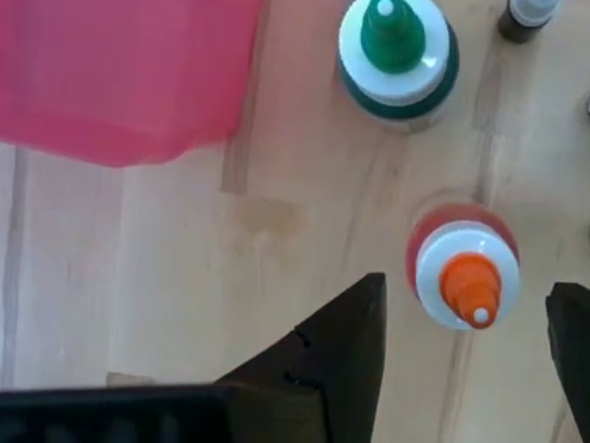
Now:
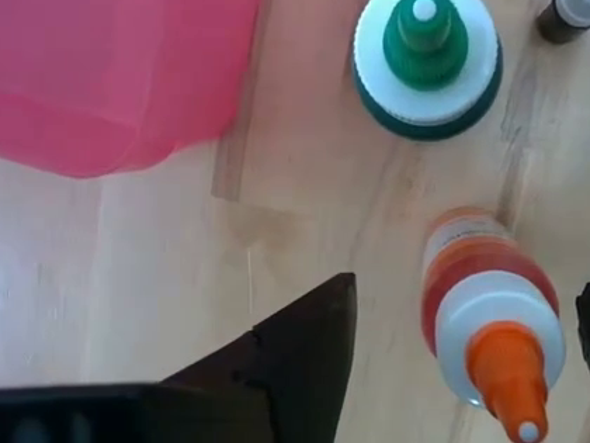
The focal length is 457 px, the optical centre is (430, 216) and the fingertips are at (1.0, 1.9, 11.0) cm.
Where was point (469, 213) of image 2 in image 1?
[450, 194]
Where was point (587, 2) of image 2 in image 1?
[534, 5]
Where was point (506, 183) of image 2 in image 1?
[480, 167]
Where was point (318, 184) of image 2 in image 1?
[315, 177]
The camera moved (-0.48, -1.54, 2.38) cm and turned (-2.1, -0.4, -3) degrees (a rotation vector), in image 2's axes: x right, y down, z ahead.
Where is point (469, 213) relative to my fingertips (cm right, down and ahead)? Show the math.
Same point in image 1: (450, 194)
Lens distortion: small
Without the rotation = (450, 194) rotated by (2.1, 0.4, 3) degrees = (455, 178)
Parallax in y = 178 - 213 = -35 px
Pixels from centre = 178 - 216 = -38 px
Depth = (focal length · move down - pixels from centre · move ahead) / parallax = (457 · (-1.54) - (-38) · 2.38) / (-35) = (-703.78 - (-90.44)) / (-35) = -613.34 / (-35) = 17.5 cm
Right of the camera = (x - centre x) · depth / focal length = (469 - 430) · 17.5 / 457 = 1.5 cm
Down from the camera = (y - centre y) · depth / focal length = (213 - 216) · 17.5 / 457 = -0.1 cm
Offset = (right, down, depth) - fingertips = (1.5, -0.1, 17.5) - (1.0, 1.9, 11.0) = (0.5, -2.0, 6.5) cm
If I closed now, would that point be between the fingertips? no
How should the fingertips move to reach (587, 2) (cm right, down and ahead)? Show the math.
Same point in image 1: (534, 5)
Lens distortion: small
Without the rotation = (534, 5) rotated by (2.1, 0.4, 3) degrees = (551, -10)
Parallax in x = 551 - 587 = -36 px
Pixels from centre = 551 - 430 = 121 px
Depth = (focal length · move right - pixels from centre · move ahead) / parallax = (457 · (-0.48) - 121 · 2.38) / (-36) = (-219.36 - 287.98) / (-36) = -507.34 / (-36) = 14.1 cm
Right of the camera = (x - centre x) · depth / focal length = (587 - 430) · 14.1 / 457 = 4.8 cm
Down from the camera = (y - centre y) · depth / focal length = (2 - 216) · 14.1 / 457 = -6.6 cm
Offset = (right, down, depth) - fingertips = (4.8, -6.6, 14.1) - (1.0, 1.9, 11.0) = (3.8, -8.5, 3.1) cm
If I closed now, would that point be between the fingertips? no
